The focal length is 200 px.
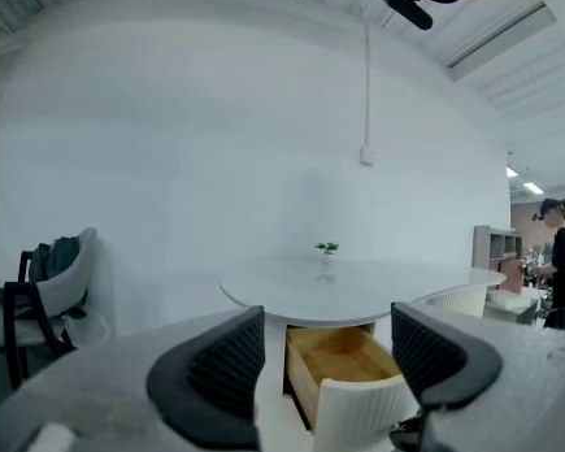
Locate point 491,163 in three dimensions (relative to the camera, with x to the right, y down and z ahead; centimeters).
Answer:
(195.6, -56.2, 114.5)

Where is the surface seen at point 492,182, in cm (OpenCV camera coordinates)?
(192.5, -36.1, 114.5)

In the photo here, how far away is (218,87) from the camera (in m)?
0.857

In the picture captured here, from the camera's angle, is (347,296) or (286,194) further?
(286,194)

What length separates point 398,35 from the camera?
38.36 inches

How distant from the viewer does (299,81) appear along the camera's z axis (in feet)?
2.969

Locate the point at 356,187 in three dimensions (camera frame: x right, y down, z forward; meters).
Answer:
(0.385, -0.199, 0.958)

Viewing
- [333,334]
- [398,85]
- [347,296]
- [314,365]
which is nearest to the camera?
[347,296]

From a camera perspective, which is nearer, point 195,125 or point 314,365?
point 314,365

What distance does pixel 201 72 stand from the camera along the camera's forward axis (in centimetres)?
84.2

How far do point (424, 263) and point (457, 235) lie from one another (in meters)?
0.409

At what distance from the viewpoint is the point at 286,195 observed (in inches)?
35.93

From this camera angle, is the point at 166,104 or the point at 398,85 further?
the point at 398,85

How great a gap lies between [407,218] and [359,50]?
119.5 cm

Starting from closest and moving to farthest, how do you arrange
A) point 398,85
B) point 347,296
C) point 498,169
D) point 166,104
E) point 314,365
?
point 347,296, point 314,365, point 166,104, point 398,85, point 498,169

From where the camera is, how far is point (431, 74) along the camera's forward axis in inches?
40.72

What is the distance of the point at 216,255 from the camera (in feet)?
2.879

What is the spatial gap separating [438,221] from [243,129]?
4.302ft

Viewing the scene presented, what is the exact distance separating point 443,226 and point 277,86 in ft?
4.499

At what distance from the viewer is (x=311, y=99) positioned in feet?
3.006

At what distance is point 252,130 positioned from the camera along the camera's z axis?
2.903 feet

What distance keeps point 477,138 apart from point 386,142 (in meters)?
1.163

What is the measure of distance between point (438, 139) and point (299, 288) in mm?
1428
